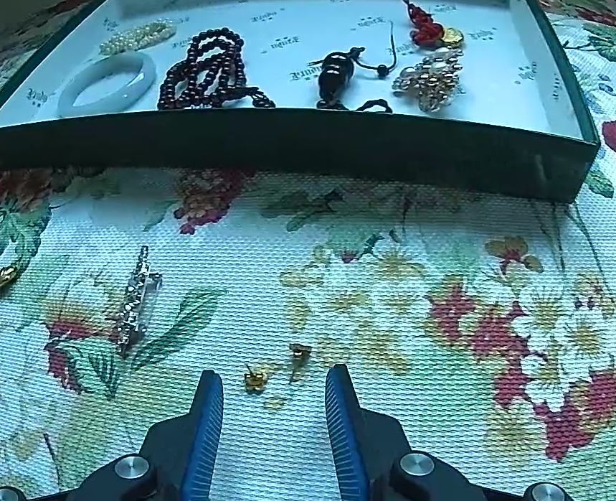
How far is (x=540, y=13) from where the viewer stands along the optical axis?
198 millimetres

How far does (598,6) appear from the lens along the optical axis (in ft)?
1.036

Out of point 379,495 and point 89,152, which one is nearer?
point 379,495

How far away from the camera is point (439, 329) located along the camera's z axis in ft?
0.460

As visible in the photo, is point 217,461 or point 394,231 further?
point 394,231

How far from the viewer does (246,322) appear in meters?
0.151

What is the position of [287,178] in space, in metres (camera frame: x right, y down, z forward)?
(-0.008, -0.031, 0.187)

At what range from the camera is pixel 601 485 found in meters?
0.101

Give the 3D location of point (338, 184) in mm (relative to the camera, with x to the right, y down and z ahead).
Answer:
(13, -28, 182)

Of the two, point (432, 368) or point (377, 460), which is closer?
point (377, 460)

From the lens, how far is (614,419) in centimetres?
11.3

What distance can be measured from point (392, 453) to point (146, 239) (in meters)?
0.136

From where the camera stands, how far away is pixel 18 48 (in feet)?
1.354

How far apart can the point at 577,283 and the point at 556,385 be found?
0.042 meters

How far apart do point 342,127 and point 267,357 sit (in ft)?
0.285

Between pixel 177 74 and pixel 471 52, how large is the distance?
172mm

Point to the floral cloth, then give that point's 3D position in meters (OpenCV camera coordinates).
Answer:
[521,311], at (0.075, 0.020, 0.140)

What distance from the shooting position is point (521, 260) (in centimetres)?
15.2
